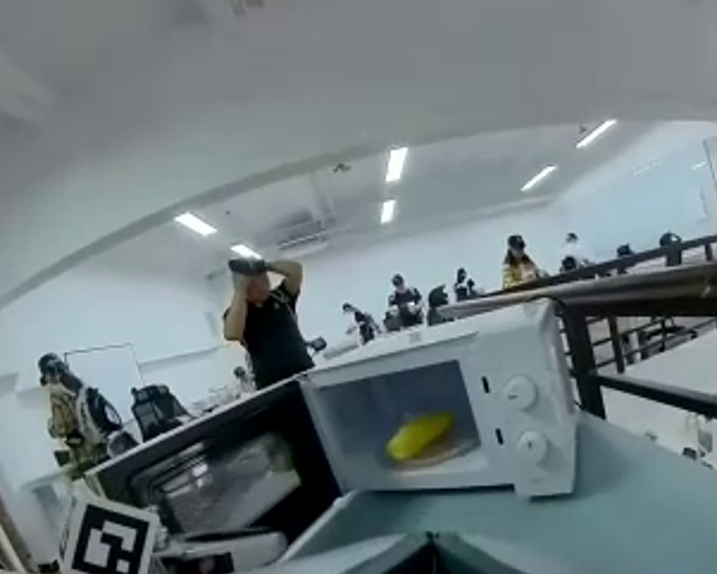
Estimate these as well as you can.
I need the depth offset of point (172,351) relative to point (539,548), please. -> 15.0 feet.
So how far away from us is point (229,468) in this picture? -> 1.6 feet.
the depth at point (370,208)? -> 18.0 feet.
